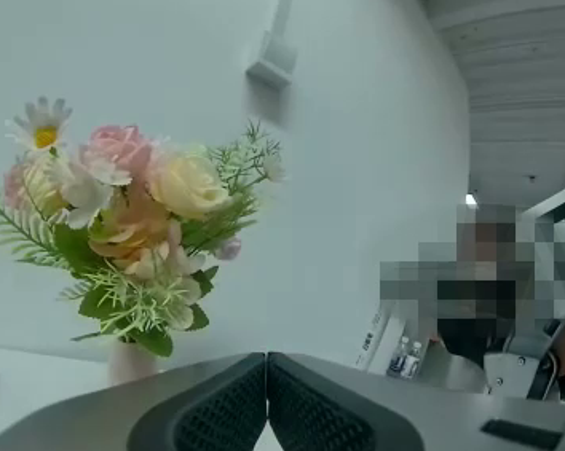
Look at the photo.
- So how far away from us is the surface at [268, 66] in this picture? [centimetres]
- About 41.1 cm.
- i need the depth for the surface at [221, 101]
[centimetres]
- About 40.4 cm.
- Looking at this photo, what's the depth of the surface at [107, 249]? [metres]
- Depth: 0.111 m.
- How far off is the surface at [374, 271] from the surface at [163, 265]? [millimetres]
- Straight line: 810 mm.
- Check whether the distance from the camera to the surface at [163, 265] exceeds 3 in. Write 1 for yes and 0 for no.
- 1
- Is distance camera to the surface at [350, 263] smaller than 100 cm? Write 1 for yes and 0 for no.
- 1
